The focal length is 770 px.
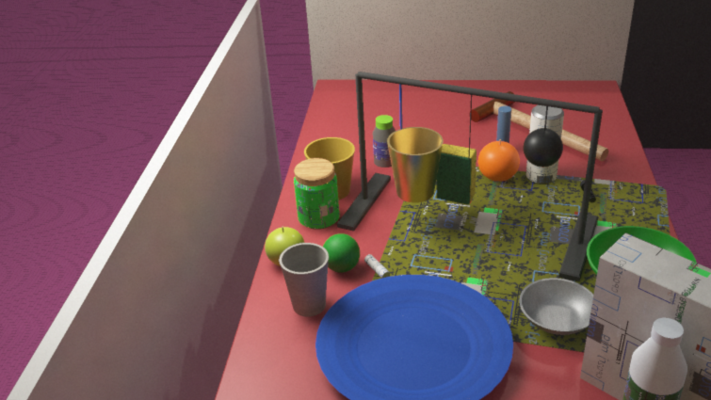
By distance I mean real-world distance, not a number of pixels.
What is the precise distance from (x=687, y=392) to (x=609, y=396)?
11.0cm

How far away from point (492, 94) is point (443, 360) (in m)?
0.380

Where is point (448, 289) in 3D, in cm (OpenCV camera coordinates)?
(13.3, 12.7, 110.1)

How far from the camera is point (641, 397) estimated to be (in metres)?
0.829

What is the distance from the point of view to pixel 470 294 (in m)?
1.087

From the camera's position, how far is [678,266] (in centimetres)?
84.0

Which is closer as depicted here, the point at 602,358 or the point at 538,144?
the point at 602,358

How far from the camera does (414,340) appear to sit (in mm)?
1037

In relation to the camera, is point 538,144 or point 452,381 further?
point 538,144

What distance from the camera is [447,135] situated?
1.489 m

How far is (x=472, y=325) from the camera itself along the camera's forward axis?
3.443 feet

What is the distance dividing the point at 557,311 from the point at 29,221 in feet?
6.732

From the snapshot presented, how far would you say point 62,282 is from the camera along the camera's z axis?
7.642 ft

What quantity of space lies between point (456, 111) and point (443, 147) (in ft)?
1.224

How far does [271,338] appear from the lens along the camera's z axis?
3.481ft

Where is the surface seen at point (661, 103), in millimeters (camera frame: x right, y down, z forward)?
(1068, -338, 2675)
